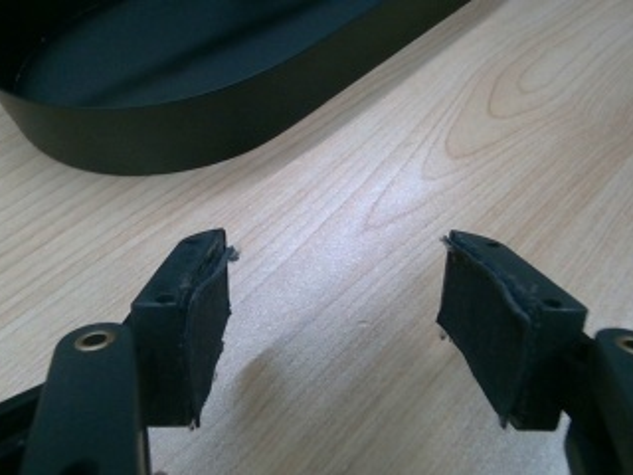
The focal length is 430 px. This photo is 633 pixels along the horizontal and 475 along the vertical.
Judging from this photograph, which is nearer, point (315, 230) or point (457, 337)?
point (457, 337)

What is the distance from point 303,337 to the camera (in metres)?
0.119

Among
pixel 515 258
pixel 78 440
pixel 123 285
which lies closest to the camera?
pixel 78 440

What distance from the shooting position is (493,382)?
0.081 m

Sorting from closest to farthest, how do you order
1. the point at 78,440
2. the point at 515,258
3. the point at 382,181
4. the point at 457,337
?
1. the point at 78,440
2. the point at 515,258
3. the point at 457,337
4. the point at 382,181

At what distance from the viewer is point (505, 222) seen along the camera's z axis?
0.141 m

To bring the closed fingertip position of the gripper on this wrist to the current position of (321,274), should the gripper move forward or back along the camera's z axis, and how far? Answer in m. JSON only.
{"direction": "forward", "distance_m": 0.018}

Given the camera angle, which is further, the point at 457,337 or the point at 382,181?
the point at 382,181

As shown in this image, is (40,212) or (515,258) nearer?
(515,258)

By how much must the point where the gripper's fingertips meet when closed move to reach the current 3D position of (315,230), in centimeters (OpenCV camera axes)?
(-0.5, -0.9, 2.8)

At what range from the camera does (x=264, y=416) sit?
0.352 ft

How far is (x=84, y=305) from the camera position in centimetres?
12.6

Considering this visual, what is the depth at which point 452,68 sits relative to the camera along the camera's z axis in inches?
7.45

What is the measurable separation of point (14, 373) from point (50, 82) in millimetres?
137

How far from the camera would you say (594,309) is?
123 mm

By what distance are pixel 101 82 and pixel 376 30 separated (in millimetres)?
122

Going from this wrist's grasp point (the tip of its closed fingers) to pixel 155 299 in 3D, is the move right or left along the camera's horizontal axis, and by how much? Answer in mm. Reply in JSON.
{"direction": "left", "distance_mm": 31}

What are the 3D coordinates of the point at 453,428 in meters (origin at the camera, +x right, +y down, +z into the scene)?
(0.033, 0.046, 0.106)

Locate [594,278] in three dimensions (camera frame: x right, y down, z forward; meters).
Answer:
(0.081, 0.012, 0.129)

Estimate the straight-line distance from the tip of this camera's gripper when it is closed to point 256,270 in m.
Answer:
0.030

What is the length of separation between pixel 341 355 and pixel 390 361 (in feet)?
0.043

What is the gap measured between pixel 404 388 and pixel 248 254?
6.1cm

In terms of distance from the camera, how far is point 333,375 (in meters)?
0.113

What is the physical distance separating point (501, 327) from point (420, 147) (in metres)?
0.098

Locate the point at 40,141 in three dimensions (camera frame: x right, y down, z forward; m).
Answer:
(-0.104, -0.036, 0.155)

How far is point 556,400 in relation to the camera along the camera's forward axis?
0.073 m

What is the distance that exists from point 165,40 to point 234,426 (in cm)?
18.3
